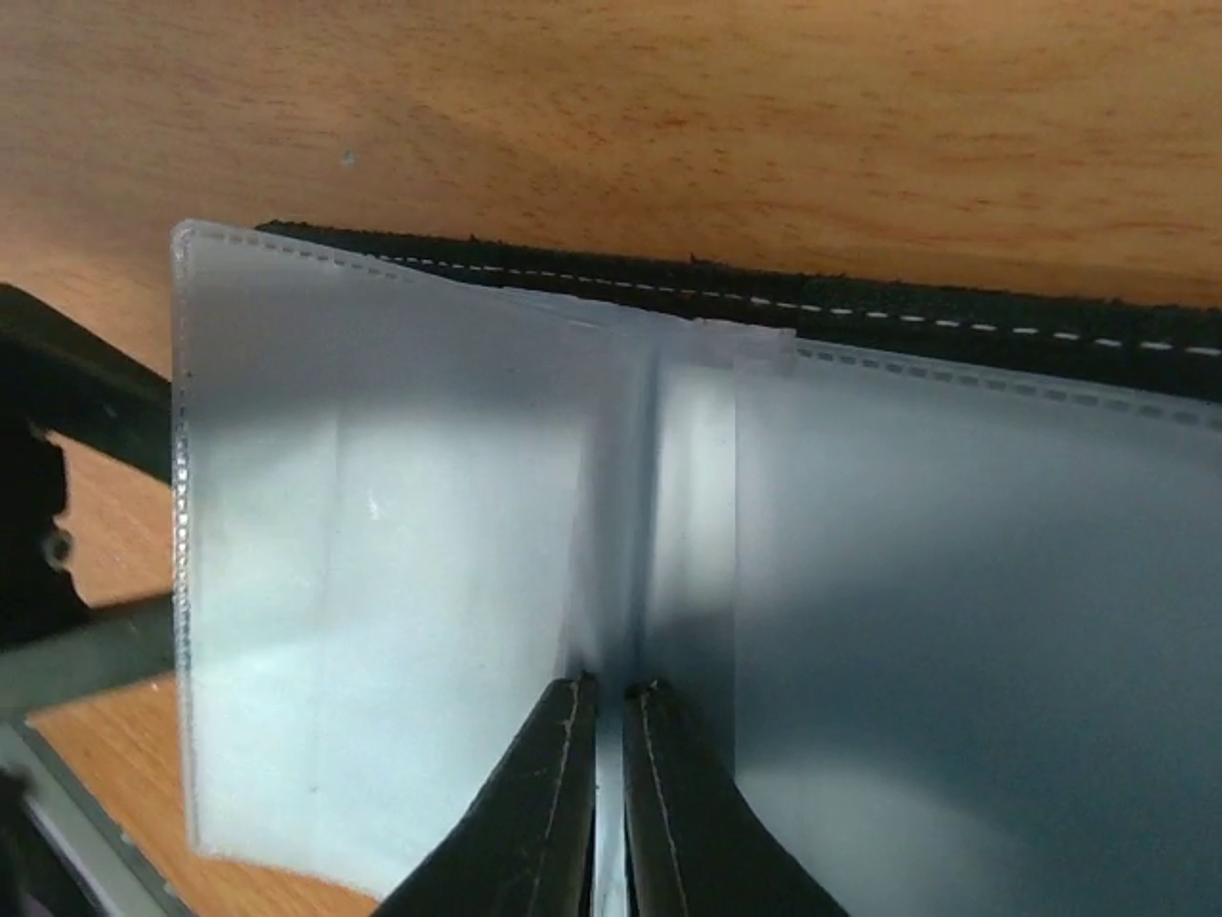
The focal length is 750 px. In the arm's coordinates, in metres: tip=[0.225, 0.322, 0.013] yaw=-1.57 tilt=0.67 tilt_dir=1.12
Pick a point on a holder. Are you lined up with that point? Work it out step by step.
Holder: at (917, 574)
Going straight down, the gripper lands at: (610, 719)
Error right in the image ≈ 0.035 m
Error up in the image ≈ 0.026 m
Image right, in the arm's axes = (cos(yaw), sin(yaw)) = (cos(-1.57), sin(-1.57)) = (0.001, -1.000)
Image up, in the arm's axes = (-sin(yaw), cos(yaw)) = (1.000, 0.001)
Move = error right * image right + error up * image up = 0.035 * (0.001, -1.000) + 0.026 * (1.000, 0.001) = (0.026, -0.035) m
Goal = tip + move = (0.225, 0.322) + (0.026, -0.035) = (0.251, 0.287) m
Length of the move = sqrt(0.026^2 + (-0.035)^2) = 0.044 m
Lined up (within 0.02 m)? 0.044 >= 0.02, so no
